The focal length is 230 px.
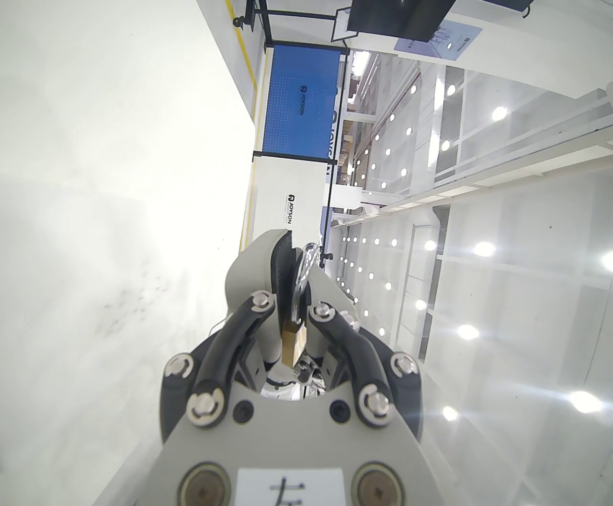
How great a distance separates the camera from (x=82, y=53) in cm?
14.1

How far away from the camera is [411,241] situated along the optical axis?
28.859ft

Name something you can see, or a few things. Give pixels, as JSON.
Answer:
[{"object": "lock", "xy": [293, 342]}]

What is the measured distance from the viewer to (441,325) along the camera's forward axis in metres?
7.484

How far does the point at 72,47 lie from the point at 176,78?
0.452ft

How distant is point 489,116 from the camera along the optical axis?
5.858m

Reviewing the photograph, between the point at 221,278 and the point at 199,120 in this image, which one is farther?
the point at 221,278

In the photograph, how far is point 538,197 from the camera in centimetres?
521.5

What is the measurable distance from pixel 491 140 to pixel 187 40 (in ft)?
27.057

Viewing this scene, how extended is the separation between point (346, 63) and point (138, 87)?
11.534ft

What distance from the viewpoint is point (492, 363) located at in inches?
230.83

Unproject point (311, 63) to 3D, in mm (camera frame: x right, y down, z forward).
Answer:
(169, -2399, 2807)

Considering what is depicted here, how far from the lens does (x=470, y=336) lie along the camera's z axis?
6.550 meters

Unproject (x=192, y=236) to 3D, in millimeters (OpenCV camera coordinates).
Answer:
(-171, -27, 370)

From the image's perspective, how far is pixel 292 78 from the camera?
9.332 feet

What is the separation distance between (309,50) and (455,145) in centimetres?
641.5

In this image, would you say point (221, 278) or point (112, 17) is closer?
point (112, 17)

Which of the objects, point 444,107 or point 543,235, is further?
point 444,107
